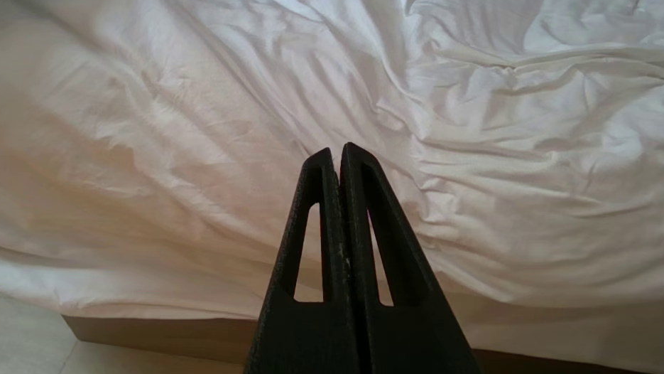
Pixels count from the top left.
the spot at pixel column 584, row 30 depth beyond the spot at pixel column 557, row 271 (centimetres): 15
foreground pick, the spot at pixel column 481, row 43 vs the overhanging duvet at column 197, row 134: overhanging duvet at column 197, row 134
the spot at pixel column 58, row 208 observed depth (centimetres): 45
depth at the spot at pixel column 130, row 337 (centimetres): 80
